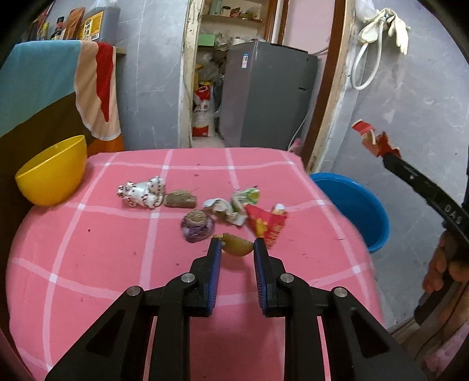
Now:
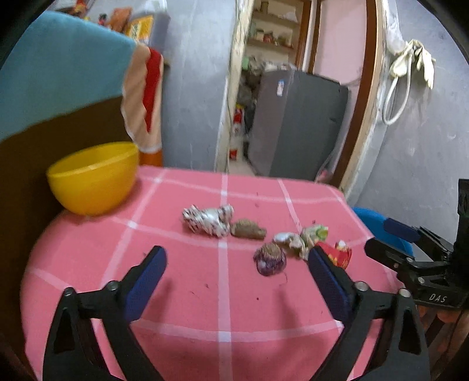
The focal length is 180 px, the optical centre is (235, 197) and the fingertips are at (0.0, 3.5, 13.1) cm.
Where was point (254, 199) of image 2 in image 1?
[195, 169]
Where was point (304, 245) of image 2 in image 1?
[231, 209]
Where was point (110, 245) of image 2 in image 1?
[63, 226]
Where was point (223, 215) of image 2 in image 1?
[152, 187]
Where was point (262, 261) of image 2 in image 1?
[186, 228]
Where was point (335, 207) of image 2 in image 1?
[283, 170]
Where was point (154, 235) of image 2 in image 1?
[97, 213]
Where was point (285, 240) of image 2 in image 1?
[211, 206]
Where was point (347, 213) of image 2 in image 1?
[296, 176]
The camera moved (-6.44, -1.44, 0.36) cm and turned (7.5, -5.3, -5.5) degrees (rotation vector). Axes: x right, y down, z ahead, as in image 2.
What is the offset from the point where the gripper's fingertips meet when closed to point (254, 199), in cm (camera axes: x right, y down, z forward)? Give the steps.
In image 1: (195, 169)
Lens distortion: small
With the camera's turn undone = (195, 169) rotated by (-7.5, 5.3, 5.5) degrees = (214, 190)
Shift in x = 214 - 254 = -40 px
Pixels from centre = 214 - 235 = -21 px
Depth = (focal length × move right - pixels from centre × move ahead) / shift = (180 × (-6.44) - (-21) × 0.36) / (-40) = (-1159.2 - (-7.56)) / (-40) = -1151.64 / (-40) = 28.8 cm
Right of the camera = (x - centre x) × depth / focal length = (254 - 235) × 28.8 / 180 = 3.0 cm
Down from the camera = (y - centre y) × depth / focal length = (199 - 197) × 28.8 / 180 = 0.3 cm
Offset = (right, down, depth) - fingertips = (3.0, 0.3, 28.8) - (0.0, 3.5, 13.1) = (3.0, -3.2, 15.7) cm
Between the fingers? no
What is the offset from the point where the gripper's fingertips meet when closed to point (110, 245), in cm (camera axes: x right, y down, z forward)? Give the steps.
In image 1: (63, 226)
Lens distortion: too large to triangulate
Depth by eye ≈ 14.6 cm
Right of the camera ≈ -12.7 cm
Down from the camera ≈ 4.9 cm
Offset = (right, down, depth) - fingertips = (-12.7, 4.9, 14.6) - (0.0, 3.5, 13.1) = (-12.7, 1.4, 1.5) cm
Between the fingers? no
